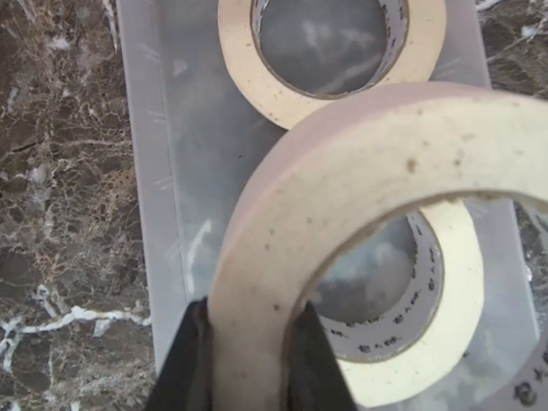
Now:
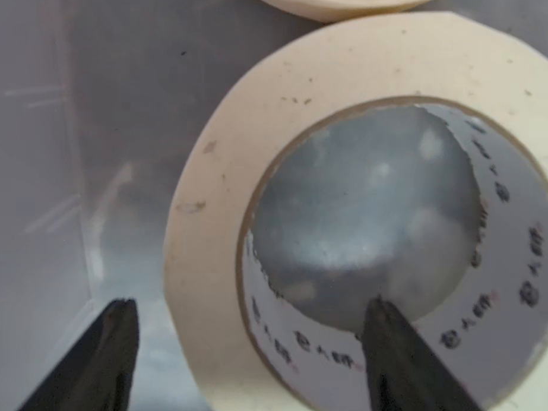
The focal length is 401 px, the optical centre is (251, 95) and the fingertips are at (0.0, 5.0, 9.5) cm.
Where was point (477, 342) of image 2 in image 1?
[409, 318]
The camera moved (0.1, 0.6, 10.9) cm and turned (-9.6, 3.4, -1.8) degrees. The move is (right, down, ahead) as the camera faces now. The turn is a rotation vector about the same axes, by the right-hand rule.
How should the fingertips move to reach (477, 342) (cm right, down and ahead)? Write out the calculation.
In image 1: (409, 318)
Lens distortion: small
With the camera's turn undone = (409, 318) rotated by (9.6, -3.4, 1.8) degrees = (366, 237)
Shift in x = 366 - 477 = -111 px
Pixels from centre = 366 - 251 = 115 px
Depth = (focal length * move right - pixels from centre * move ahead) / shift = (401 * 0.1 - 115 * 10.9) / (-111) = (40.1 - 1253.5) / (-111) = -1213.4 / (-111) = 10.9 cm
Right of the camera: about 6.2 cm
Down from the camera: about 6.3 cm
From the fingertips = (right, down, depth) - fingertips = (6.2, 6.3, 10.9) - (0.0, 5.0, 9.5) = (6.2, 1.3, 1.4) cm
Would closing now pinch that exact spot? no
